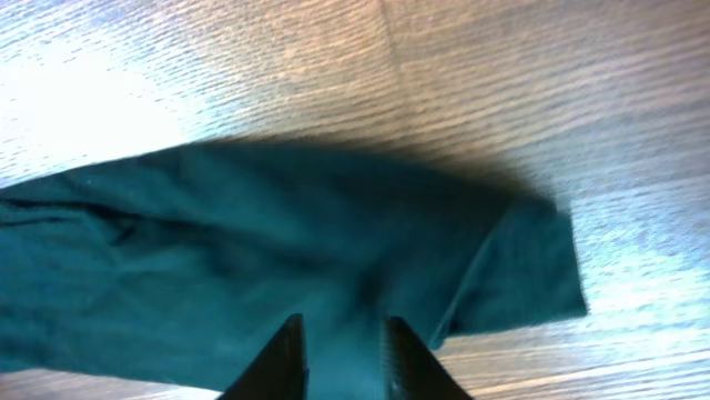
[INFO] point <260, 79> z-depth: 151 mm
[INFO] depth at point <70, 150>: 168 mm
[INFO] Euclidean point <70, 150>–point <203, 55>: 82 mm
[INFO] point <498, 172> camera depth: 152 mm
